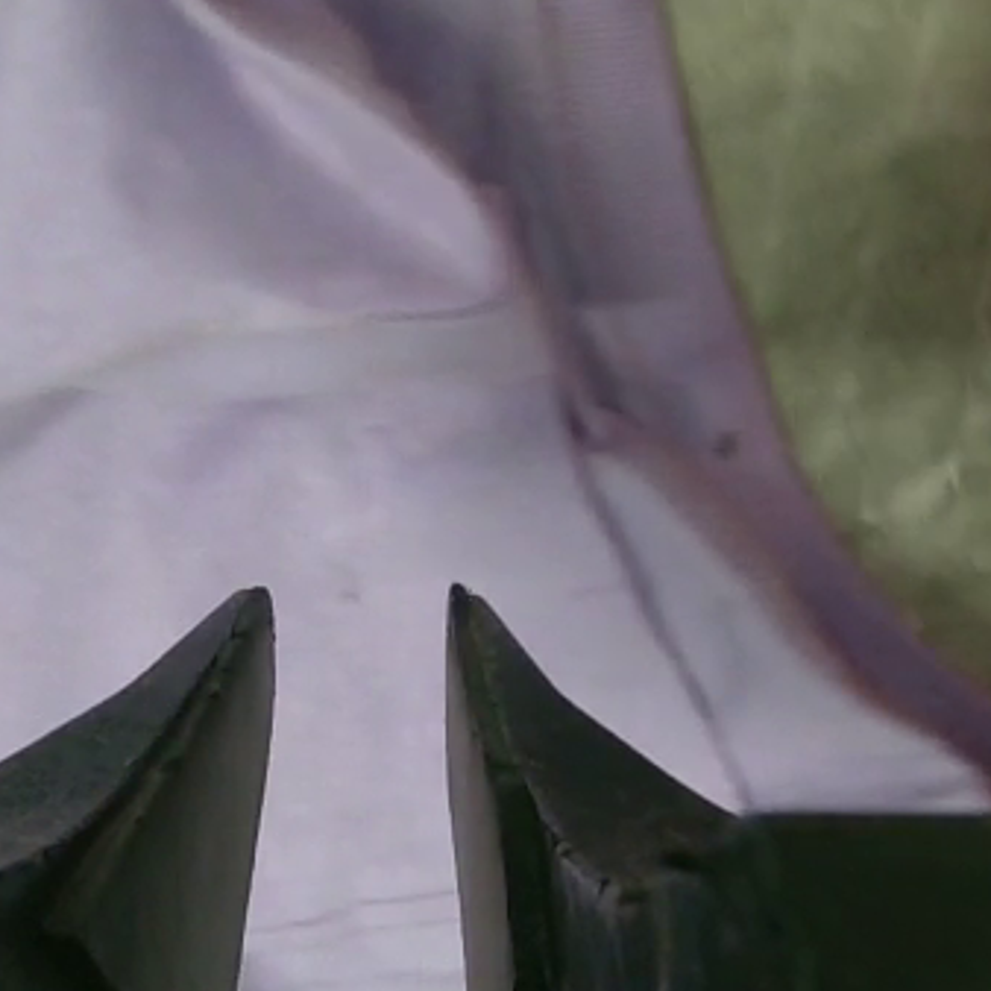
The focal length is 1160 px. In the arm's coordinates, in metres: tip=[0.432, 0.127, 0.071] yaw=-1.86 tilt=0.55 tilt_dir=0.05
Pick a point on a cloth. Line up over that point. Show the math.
Cloth: pixel (271, 256)
Spot straight below the gripper: (432, 473)
Offset right in the image ~ -0.024 m
Offset up in the image ~ 0.038 m
Image right, in the arm's axes = (cos(yaw), sin(yaw)) = (cos(-1.86), sin(-1.86)) = (-0.285, -0.958)
Image up, in the arm's axes = (-sin(yaw), cos(yaw)) = (0.958, -0.285)
Move = offset right * image right + offset up * image up = -0.024 * (-0.285, -0.958) + 0.038 * (0.958, -0.285) = (0.043, 0.012) m
New position = tip + move = (0.432, 0.127) + (0.043, 0.012) = (0.475, 0.139) m
Distance to move = sqrt(0.043**2 + 0.012**2) = 0.045 m
Lined up already (within 0.02 m)? 0.045 >= 0.02, so no
